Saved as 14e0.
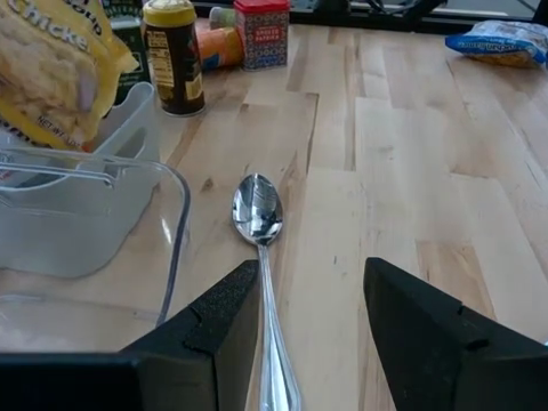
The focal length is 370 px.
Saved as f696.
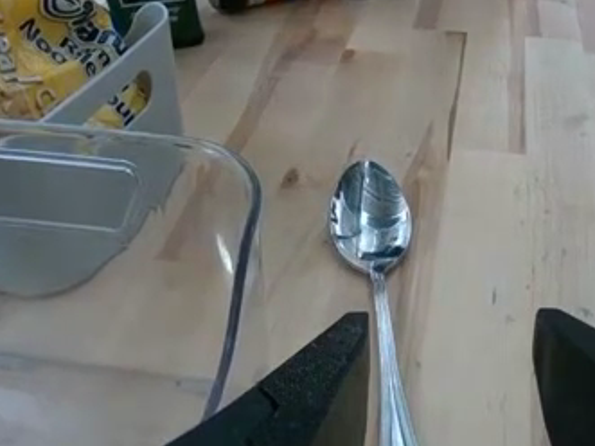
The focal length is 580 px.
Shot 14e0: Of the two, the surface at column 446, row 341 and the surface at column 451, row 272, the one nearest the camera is the surface at column 446, row 341.
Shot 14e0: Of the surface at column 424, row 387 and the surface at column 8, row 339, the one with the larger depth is the surface at column 8, row 339.
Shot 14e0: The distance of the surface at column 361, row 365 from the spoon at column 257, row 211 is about 12.5 cm.
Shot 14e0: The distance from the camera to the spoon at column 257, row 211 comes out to 27.3 cm.
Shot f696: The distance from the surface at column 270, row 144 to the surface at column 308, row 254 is 9.4 cm.
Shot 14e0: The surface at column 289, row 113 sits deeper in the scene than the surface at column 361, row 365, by 21.2 cm.
